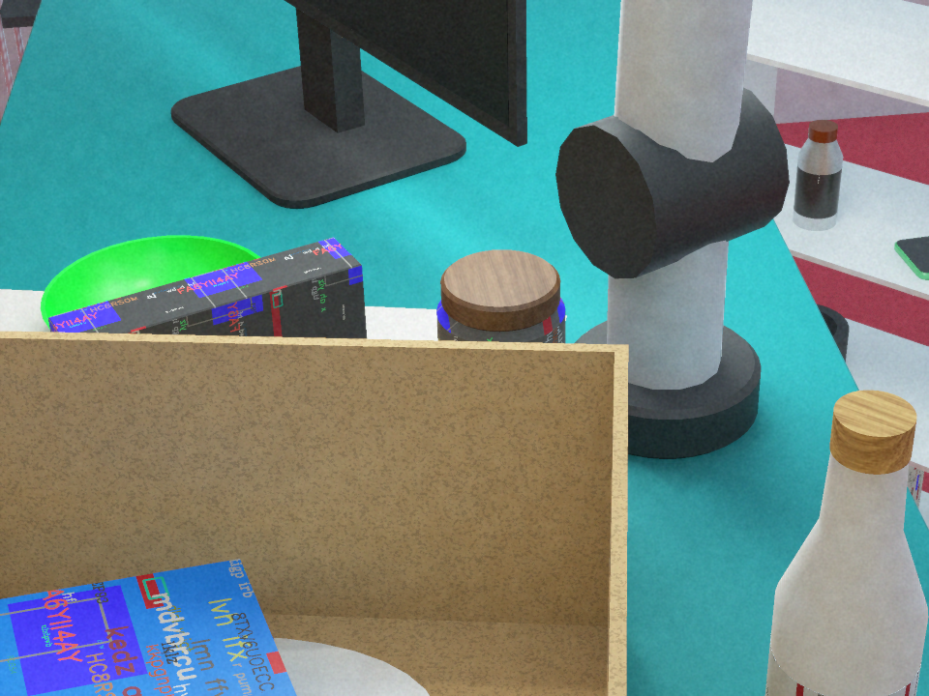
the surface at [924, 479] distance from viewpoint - 246.2 cm
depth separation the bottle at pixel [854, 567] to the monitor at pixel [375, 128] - 70.8 cm
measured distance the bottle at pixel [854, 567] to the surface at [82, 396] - 37.7 cm
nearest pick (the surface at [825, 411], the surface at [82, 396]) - the surface at [82, 396]
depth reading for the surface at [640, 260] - 91.8 cm
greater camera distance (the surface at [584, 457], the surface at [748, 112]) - the surface at [748, 112]
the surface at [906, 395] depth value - 191.5 cm
